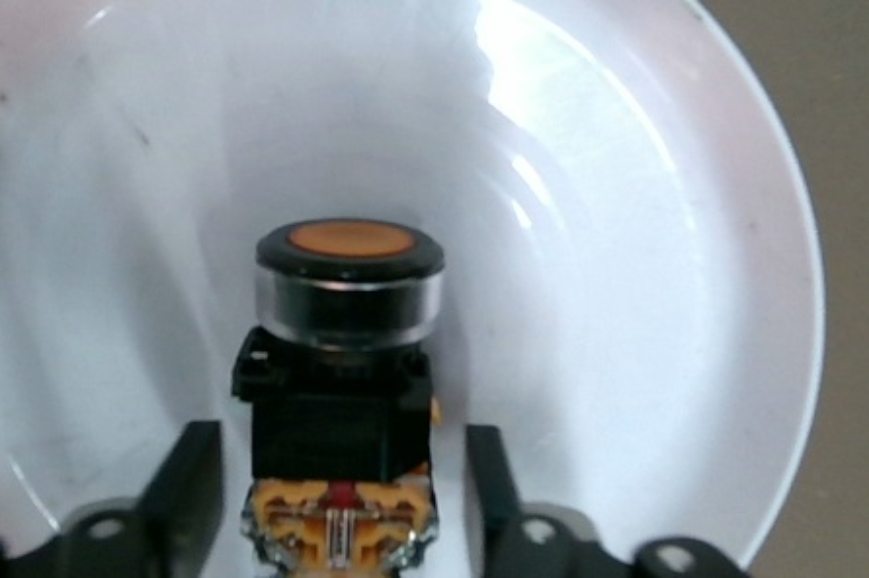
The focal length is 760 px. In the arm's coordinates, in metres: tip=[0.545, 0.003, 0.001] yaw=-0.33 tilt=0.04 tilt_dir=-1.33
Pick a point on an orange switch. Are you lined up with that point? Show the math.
Orange switch: pixel (346, 346)
Where the gripper would land: (347, 467)
Gap right in the picture ≈ 0.002 m
Gap up in the picture ≈ 0.038 m
Picture right, in the arm's axes = (cos(yaw), sin(yaw)) = (cos(-0.33), sin(-0.33)) = (0.946, -0.324)
Picture up, in the arm's axes = (-sin(yaw), cos(yaw)) = (0.324, 0.946)
Move = gap right × picture right + gap up × picture up = 0.002 × (0.946, -0.324) + 0.038 × (0.324, 0.946) = (0.014, 0.035) m
New position = tip + move = (0.545, 0.003) + (0.014, 0.035) = (0.559, 0.038) m
Length of the move = √(0.014² + 0.035²) = 0.038 m
Lined up (within 0.02 m)? 0.038 ≥ 0.02, so no
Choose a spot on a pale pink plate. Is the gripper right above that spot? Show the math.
Pale pink plate: pixel (61, 170)
Where the gripper would land: (347, 467)
Gap right in the picture ≈ -0.053 m
Gap up in the picture ≈ 0.066 m
Picture right, in the arm's axes = (cos(yaw), sin(yaw)) = (cos(-0.33), sin(-0.33)) = (0.946, -0.324)
Picture up, in the arm's axes = (-sin(yaw), cos(yaw)) = (0.324, 0.946)
Move = gap right × picture right + gap up × picture up = -0.053 × (0.946, -0.324) + 0.066 × (0.324, 0.946) = (-0.029, 0.080) m
New position = tip + move = (0.545, 0.003) + (-0.029, 0.080) = (0.516, 0.083) m
Length of the move = √((-0.029)² + 0.080²) = 0.085 m
Lined up (within 0.02 m)? 0.085 ≥ 0.02, so no
